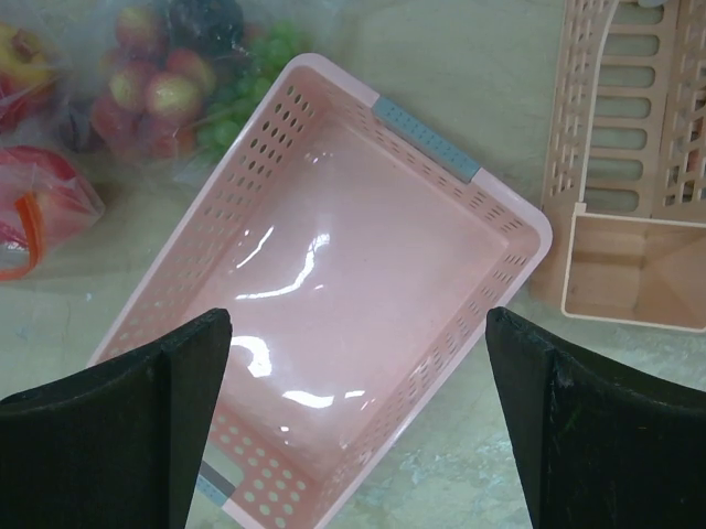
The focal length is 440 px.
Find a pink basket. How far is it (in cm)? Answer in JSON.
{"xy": [356, 245], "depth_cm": 36.9}
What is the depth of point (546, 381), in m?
0.103
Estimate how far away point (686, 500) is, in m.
0.062
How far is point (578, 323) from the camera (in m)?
0.345
